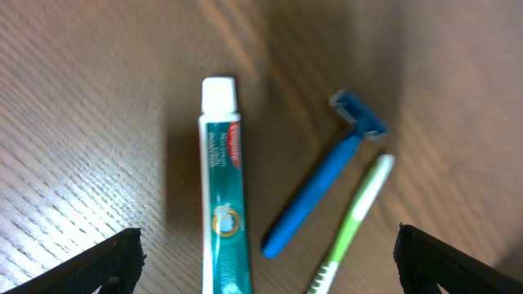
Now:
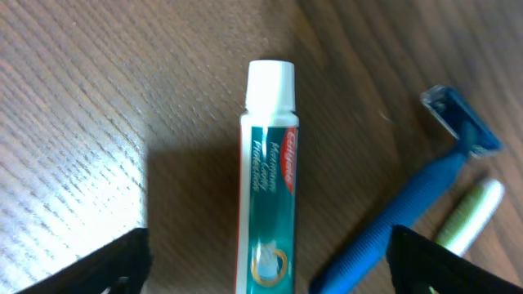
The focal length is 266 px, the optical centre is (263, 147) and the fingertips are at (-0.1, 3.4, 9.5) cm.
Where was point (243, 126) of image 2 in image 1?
[201, 123]
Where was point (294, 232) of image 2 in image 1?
[243, 198]
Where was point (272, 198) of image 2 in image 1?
[225, 172]
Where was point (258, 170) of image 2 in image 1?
[213, 152]
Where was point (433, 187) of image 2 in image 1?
[339, 159]
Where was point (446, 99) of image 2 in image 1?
[346, 98]
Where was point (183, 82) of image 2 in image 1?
[156, 97]
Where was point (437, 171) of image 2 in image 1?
[341, 148]
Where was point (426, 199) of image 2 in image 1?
[336, 168]
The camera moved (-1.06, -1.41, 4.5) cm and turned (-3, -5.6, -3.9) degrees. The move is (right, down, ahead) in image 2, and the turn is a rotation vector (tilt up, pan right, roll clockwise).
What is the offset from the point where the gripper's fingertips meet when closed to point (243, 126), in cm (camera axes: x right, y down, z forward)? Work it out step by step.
In image 1: (201, 123)
Lens distortion: small
Corrected for the turn = (201, 123) rotated by (3, 5.6, 3.9) degrees = (230, 106)
Shift in y = 106 - 126 = -20 px
Pixels from centre = 106 - 147 = -41 px
Depth = (focal length * move down - pixels from centre * move ahead) / shift = (266 * (-1.41) - (-41) * 4.5) / (-20) = (-375.06 - (-184.5)) / (-20) = -190.56 / (-20) = 9.5 cm
Right of the camera = (x - centre x) * depth / focal length = (243 - 263) * 9.5 / 266 = -0.7 cm
Down from the camera = (y - centre y) * depth / focal length = (126 - 147) * 9.5 / 266 = -0.8 cm
From the fingertips = (right, down, depth) - fingertips = (-0.7, -0.8, 9.5) - (-0.1, 3.4, 9.5) = (-0.6, -4.2, 0.0) cm
Would the fingertips close on that exact spot? no
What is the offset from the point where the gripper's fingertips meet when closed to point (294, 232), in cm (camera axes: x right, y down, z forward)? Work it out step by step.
In image 1: (243, 198)
Lens distortion: small
Corrected for the turn = (243, 198) rotated by (3, 5.6, 3.9) degrees = (266, 183)
Shift in y = 183 - 232 = -49 px
Pixels from centre = 183 - 147 = 36 px
Depth = (focal length * move down - pixels from centre * move ahead) / shift = (266 * (-1.41) - 36 * 4.5) / (-49) = (-375.06 - 162) / (-49) = -537.06 / (-49) = 11.0 cm
Right of the camera = (x - centre x) * depth / focal length = (294 - 263) * 11.0 / 266 = 1.3 cm
Down from the camera = (y - centre y) * depth / focal length = (232 - 147) * 11.0 / 266 = 3.5 cm
From the fingertips = (right, down, depth) - fingertips = (1.3, 3.5, 11.0) - (-0.1, 3.4, 9.5) = (1.4, 0.1, 1.5) cm
Would the fingertips close on that exact spot? maybe
